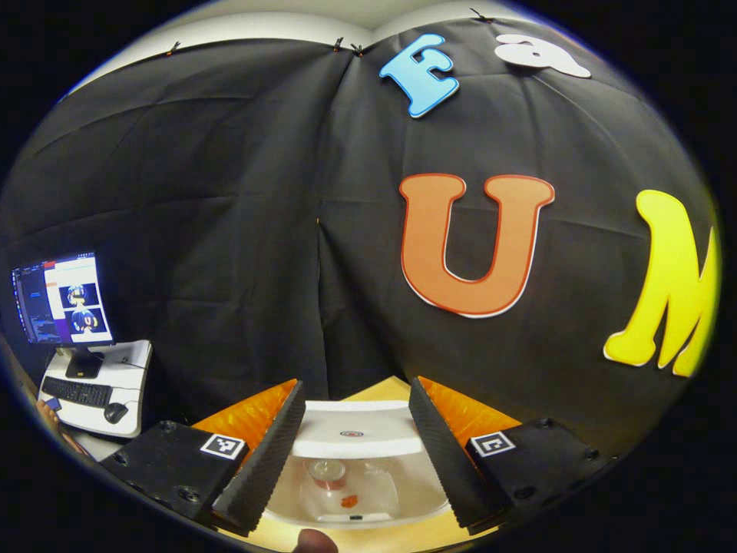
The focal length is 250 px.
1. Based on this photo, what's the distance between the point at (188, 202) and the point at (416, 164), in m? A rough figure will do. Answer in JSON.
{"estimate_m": 0.58}
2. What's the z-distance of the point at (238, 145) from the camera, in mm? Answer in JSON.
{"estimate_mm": 511}
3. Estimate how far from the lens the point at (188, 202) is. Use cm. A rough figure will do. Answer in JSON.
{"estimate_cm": 50}
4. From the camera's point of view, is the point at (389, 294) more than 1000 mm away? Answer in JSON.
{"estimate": false}
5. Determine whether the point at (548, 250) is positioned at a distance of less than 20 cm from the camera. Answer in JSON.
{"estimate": false}
